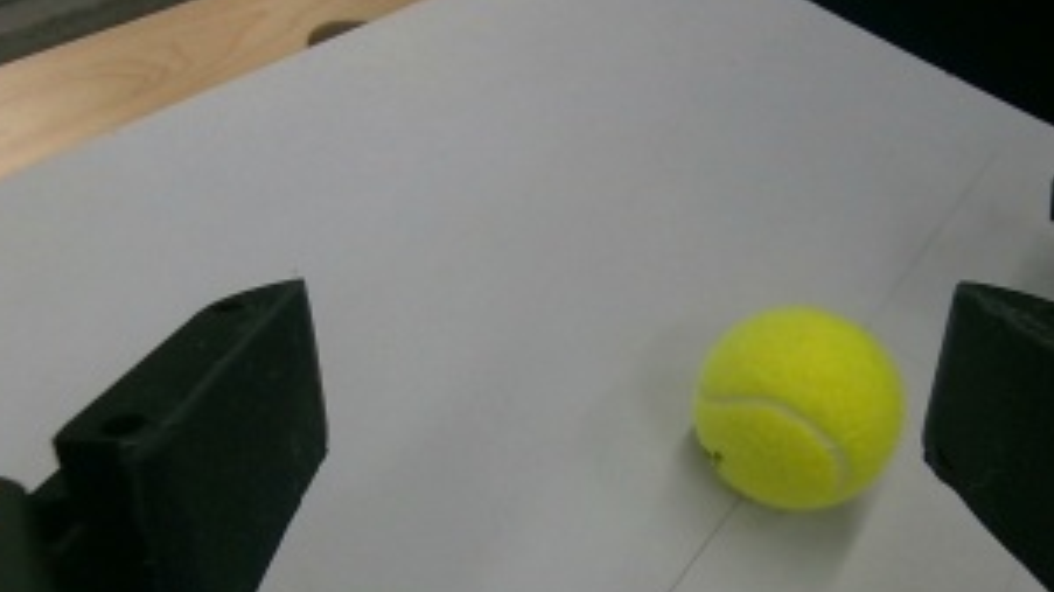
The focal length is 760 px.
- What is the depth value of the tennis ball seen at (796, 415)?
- 225 mm
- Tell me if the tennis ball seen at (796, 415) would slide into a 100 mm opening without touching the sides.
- yep
